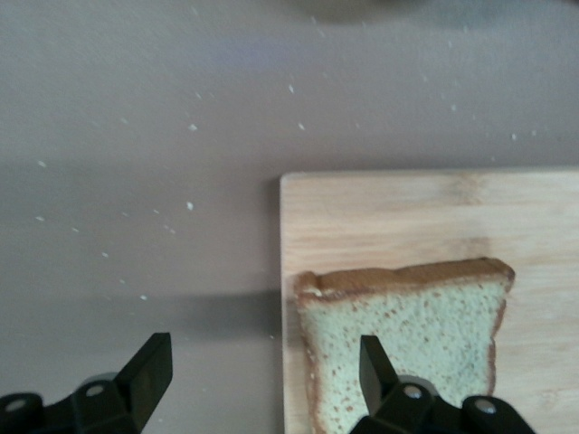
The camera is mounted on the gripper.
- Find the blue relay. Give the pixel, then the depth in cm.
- I can't see the blue relay here.
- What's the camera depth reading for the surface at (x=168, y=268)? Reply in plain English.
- The estimated depth of the surface at (x=168, y=268) from the camera is 19.7 cm.
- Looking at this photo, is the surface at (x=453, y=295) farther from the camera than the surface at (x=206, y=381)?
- No.
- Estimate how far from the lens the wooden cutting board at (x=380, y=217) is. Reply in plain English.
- From the viewpoint of this photo, the wooden cutting board at (x=380, y=217) is 18.5 cm away.
